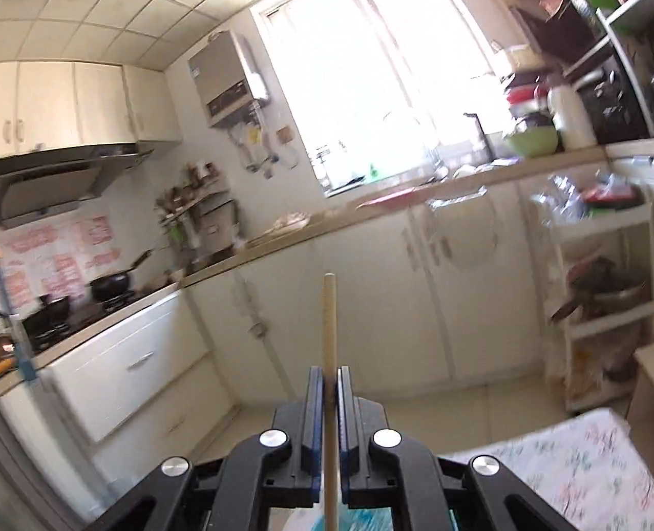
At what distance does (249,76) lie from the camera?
1433 mm

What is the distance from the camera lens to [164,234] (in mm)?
1867

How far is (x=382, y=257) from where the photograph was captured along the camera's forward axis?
1049 millimetres

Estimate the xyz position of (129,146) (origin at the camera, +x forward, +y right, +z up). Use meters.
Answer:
(1.362, -1.044, 0.665)

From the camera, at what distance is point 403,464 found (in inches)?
2.50

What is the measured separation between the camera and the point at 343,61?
1.46m

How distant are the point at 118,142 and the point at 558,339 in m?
2.05

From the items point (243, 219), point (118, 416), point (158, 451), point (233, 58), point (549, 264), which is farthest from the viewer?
point (243, 219)

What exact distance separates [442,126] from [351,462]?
63.76 inches

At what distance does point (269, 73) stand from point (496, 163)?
4.230 feet

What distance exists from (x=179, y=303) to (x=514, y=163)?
145.1 cm

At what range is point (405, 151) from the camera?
146.8cm

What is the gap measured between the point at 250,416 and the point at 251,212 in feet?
3.69

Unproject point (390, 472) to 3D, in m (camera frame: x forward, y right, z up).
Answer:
(0.065, 0.016, -0.051)

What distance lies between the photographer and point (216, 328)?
1.39 metres

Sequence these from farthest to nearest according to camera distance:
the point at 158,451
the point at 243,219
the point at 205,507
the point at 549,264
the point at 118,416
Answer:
the point at 243,219, the point at 158,451, the point at 118,416, the point at 549,264, the point at 205,507

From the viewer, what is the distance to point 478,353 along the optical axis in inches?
39.70

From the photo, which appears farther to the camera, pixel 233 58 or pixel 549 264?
pixel 233 58

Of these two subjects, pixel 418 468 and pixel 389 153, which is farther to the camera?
pixel 389 153

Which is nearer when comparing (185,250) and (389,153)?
(389,153)

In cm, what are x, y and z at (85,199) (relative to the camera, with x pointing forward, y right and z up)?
(147.9, -146.1, 44.7)

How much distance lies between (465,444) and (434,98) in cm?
151.9

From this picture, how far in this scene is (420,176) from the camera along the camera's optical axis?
1438 mm
